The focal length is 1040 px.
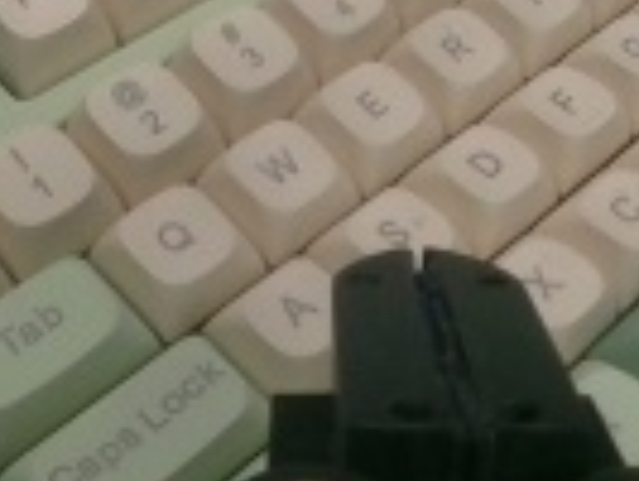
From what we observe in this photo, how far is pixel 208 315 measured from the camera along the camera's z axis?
0.141m

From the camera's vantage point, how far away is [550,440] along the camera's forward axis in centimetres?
7.1

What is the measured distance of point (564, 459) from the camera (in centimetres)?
7.2

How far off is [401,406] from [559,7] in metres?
0.117

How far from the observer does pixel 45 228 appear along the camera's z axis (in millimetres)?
138

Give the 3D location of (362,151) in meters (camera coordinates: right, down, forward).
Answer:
(0.006, -0.013, 0.154)

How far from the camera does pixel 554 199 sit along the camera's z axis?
157mm

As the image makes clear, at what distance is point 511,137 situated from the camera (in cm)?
15.7

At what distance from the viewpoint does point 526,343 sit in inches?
3.18

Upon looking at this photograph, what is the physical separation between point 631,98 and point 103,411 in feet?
0.316

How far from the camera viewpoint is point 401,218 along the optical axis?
0.146 m

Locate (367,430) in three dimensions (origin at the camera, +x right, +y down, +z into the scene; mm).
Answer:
(3, 13, 71)

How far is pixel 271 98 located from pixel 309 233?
2.3 cm

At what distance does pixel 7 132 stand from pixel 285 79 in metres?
0.042

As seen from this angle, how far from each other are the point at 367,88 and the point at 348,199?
0.062 feet

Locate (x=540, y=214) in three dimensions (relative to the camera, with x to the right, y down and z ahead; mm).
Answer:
(33, -4, 154)

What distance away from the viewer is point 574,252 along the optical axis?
14.5 cm
